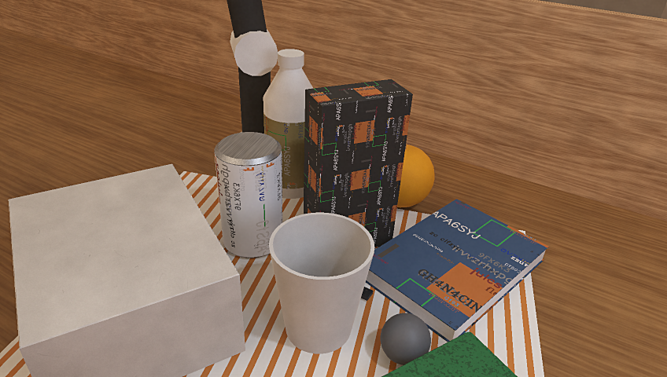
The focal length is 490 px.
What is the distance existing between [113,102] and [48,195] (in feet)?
1.457

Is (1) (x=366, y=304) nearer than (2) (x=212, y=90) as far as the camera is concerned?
Yes

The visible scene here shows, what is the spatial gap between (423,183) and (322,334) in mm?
245

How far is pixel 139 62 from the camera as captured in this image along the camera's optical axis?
125.0 cm

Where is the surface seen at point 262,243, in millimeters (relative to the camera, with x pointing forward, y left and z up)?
(519, 75, -57)

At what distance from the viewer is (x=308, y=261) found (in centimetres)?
45.4

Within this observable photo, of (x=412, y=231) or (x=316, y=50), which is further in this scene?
(x=316, y=50)

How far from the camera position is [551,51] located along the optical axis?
2.479 feet

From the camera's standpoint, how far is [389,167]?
19.67 inches

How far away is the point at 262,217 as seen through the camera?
0.501 m

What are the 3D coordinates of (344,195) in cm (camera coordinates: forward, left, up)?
(49.5, -1.1, -0.7)

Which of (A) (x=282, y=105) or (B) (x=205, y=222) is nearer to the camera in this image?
(B) (x=205, y=222)

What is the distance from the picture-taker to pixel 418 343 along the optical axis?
401 mm

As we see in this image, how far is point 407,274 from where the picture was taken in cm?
49.2

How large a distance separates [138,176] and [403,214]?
308 millimetres

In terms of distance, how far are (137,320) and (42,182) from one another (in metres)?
0.383

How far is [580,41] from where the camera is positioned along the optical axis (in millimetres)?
730

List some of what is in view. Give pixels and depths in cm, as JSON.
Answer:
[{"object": "box", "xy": [122, 280], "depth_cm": 36.9}, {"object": "bottle", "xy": [289, 118], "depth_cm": 56.9}, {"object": "can", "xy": [249, 192], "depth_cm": 48.1}]
